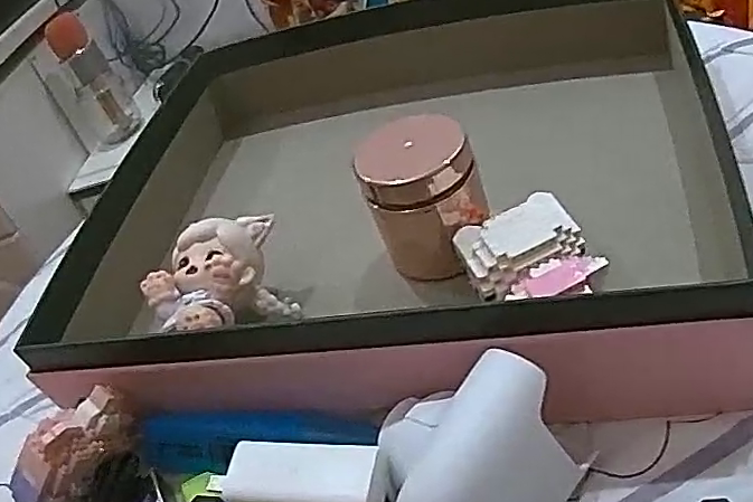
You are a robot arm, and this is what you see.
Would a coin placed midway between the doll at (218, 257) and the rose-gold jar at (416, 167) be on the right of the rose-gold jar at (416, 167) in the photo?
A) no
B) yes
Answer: A
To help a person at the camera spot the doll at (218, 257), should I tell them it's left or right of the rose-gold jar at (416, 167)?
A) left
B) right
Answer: A
